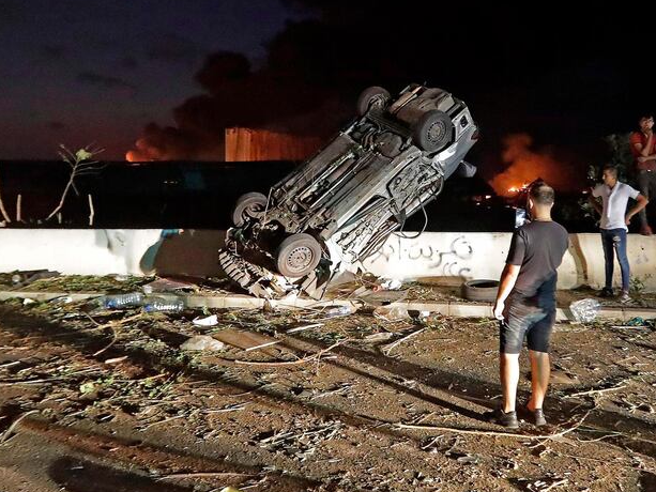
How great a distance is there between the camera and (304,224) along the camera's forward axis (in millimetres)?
7735

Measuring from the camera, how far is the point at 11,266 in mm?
9731

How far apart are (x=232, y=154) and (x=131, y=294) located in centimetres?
1769

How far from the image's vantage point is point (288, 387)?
5075mm

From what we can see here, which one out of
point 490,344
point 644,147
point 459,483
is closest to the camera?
point 459,483

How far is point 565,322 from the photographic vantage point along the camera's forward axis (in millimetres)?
7449

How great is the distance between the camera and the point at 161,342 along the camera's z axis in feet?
20.7

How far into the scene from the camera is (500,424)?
4.31 metres

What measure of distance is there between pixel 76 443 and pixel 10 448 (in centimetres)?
44

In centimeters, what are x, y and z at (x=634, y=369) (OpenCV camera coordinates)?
(294, 119, 569)

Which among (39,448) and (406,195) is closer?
(39,448)

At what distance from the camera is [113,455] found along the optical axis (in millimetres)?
3822

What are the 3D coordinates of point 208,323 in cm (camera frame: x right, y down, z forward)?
(-148, 96, 706)

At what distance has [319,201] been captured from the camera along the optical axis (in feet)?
25.5

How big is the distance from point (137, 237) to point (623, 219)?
7.48 meters

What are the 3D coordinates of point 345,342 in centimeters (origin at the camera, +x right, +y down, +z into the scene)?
(19, 108, 644)

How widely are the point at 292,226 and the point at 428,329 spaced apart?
2.26 metres

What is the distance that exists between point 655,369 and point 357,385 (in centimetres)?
294

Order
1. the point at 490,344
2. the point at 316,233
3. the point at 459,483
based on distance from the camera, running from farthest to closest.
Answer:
1. the point at 316,233
2. the point at 490,344
3. the point at 459,483

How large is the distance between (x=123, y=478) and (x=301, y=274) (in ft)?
13.9

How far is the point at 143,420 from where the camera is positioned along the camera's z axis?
4.34 meters

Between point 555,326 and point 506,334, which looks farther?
point 555,326

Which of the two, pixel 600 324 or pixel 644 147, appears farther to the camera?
pixel 644 147
